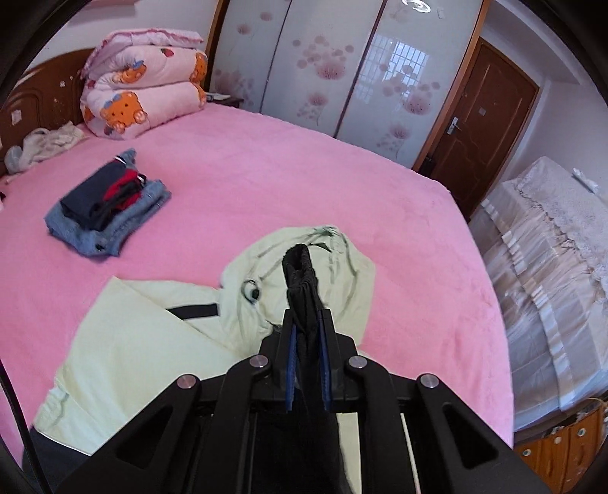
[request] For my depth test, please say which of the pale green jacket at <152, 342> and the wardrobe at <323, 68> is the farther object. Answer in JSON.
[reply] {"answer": "wardrobe"}
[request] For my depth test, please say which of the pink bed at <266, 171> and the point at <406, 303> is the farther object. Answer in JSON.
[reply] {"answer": "pink bed at <266, 171>"}
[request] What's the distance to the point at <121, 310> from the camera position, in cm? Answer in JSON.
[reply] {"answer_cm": 23.8}
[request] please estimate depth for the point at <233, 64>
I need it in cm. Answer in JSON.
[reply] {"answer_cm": 149.2}
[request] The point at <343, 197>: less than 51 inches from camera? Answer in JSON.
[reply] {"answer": true}
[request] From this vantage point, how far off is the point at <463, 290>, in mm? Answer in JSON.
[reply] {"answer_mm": 494}
